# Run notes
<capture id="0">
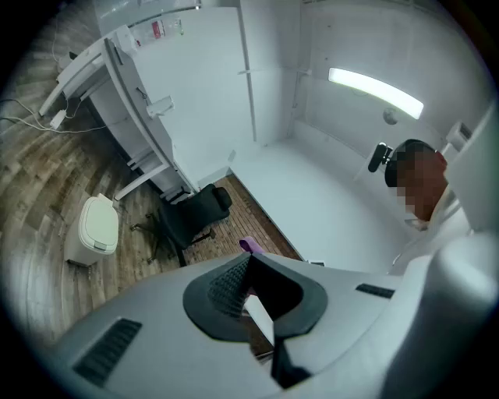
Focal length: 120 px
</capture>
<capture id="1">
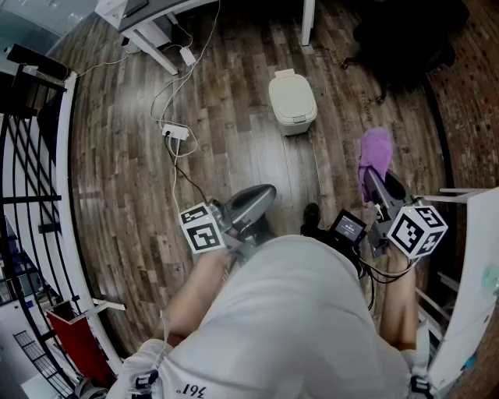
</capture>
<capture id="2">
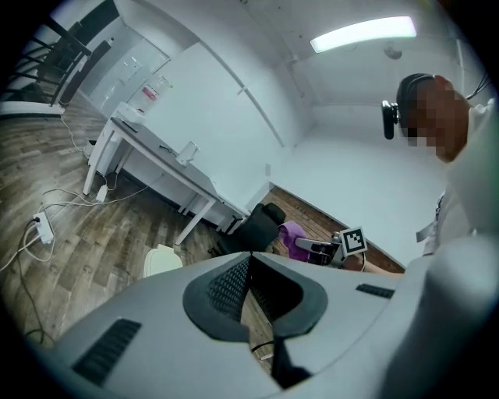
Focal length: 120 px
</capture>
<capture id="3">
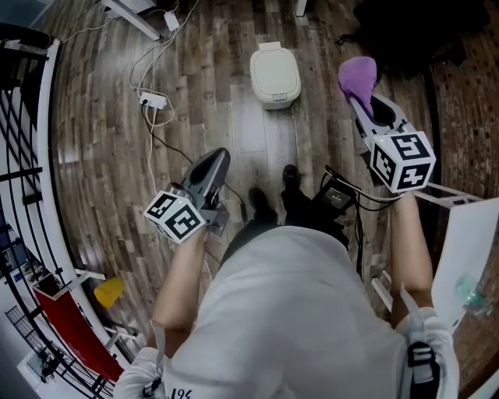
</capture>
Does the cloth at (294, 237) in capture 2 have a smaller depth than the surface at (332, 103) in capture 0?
yep
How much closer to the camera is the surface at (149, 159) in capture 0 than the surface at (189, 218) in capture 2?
1.6 feet
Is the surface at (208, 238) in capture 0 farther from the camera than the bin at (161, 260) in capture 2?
yep
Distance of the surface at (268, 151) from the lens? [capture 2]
6.8 feet
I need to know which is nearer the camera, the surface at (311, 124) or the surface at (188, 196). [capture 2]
the surface at (188, 196)
